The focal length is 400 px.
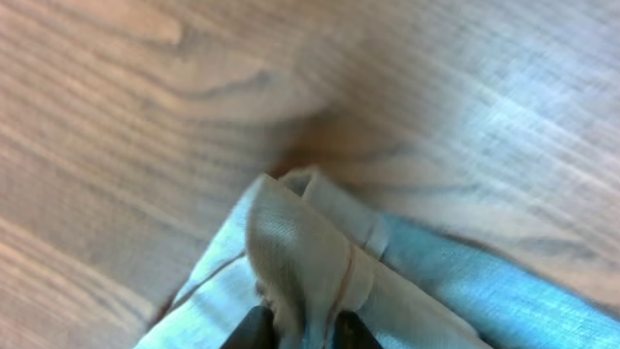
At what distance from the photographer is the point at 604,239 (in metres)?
0.15

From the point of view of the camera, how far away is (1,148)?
18.2 cm

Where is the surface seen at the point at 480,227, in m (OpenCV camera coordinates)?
(0.068, 0.022, 0.161)

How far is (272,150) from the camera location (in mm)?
165

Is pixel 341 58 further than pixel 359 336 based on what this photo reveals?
Yes

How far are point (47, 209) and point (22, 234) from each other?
0.02 meters

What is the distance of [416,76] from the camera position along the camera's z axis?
15.3 cm

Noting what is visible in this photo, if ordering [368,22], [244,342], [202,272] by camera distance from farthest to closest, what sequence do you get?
1. [202,272]
2. [368,22]
3. [244,342]

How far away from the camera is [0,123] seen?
17.9 cm

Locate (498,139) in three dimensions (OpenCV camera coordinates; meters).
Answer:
(0.072, -0.013, 0.153)

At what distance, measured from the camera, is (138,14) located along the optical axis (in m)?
0.16

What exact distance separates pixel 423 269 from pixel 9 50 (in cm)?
20.0

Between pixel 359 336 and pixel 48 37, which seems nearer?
pixel 359 336

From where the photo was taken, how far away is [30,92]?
0.17m

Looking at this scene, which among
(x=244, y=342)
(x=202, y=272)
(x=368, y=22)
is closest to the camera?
(x=244, y=342)

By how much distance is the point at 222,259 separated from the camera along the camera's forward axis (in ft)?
0.58

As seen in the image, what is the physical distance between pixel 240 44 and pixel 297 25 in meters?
0.02

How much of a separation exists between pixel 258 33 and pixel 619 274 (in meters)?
0.17

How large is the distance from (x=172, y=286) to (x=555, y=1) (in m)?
0.19

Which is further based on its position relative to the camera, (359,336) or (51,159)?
(51,159)

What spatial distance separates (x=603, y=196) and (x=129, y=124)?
0.632 ft

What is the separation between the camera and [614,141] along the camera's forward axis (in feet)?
0.49

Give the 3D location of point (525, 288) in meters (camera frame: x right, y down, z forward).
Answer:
(0.086, 0.046, 0.159)
